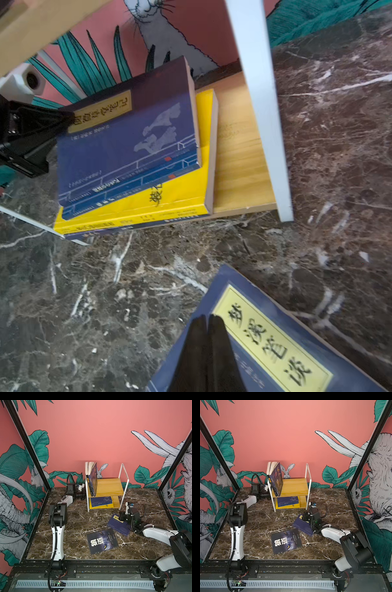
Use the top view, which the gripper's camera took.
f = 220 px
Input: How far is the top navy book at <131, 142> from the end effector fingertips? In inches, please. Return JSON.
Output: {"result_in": 7.9}
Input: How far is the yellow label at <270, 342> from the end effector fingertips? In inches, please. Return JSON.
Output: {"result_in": 4.2}
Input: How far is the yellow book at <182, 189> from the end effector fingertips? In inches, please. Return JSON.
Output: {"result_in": 5.2}
